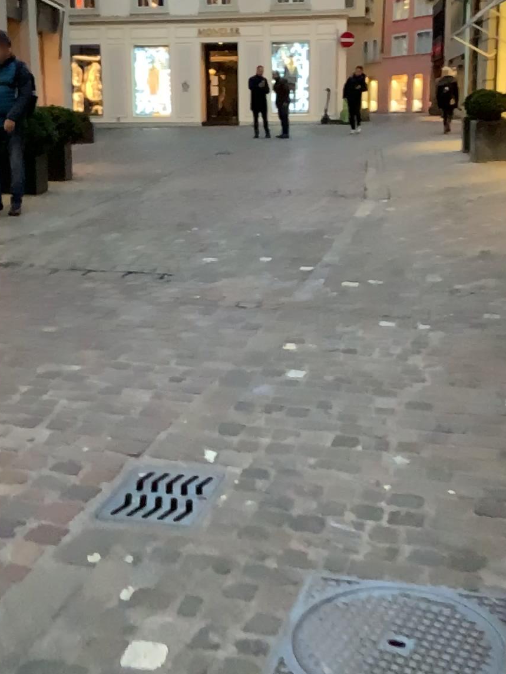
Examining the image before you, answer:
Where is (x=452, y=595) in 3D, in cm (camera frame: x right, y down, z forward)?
(47, 61, 231)

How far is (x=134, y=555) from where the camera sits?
2.53 metres

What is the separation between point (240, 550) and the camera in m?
2.55

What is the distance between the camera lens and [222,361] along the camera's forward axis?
161 inches

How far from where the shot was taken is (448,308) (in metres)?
4.91

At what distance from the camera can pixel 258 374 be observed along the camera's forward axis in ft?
12.9

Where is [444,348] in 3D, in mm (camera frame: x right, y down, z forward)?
(859, 47, 4272)

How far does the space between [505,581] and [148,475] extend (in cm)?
115

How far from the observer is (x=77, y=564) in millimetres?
2483

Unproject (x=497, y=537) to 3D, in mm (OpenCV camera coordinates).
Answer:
(649, 532, 2574)

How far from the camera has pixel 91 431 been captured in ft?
10.9

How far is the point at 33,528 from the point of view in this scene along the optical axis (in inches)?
104

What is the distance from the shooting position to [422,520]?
2.69 m
